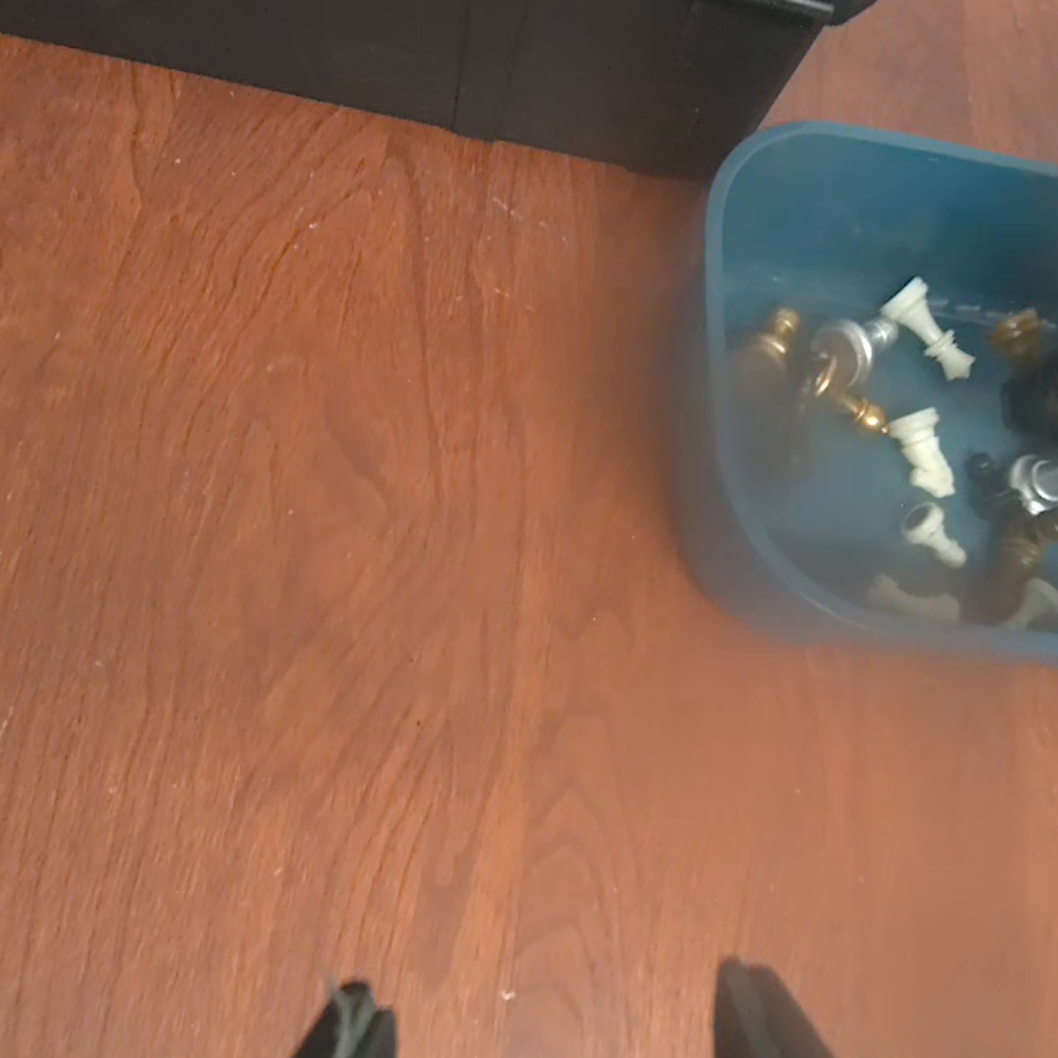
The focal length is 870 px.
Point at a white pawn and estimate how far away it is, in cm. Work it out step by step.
Position in the image: (906, 305)
Edge pixels: (897, 291), (969, 370)
Size in pixels = √((969 - 897)² + (370 - 291)²) = 107 px
Actual size ≈ 4.2 cm
Depth = focal length × actual size / size in pixels = 870 × 4.2 / 107 = 34.1 cm
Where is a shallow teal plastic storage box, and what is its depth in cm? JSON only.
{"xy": [845, 208], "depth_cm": 32.2}
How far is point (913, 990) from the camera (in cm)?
27.4
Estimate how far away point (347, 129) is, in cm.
32.6
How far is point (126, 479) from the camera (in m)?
0.268
